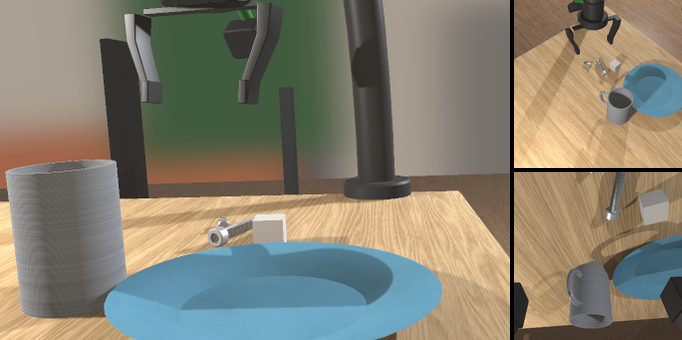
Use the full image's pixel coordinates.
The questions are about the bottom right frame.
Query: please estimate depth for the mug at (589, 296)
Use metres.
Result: 0.281 m
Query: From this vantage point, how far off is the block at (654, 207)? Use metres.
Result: 0.202 m
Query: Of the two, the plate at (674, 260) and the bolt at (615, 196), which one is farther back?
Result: The plate
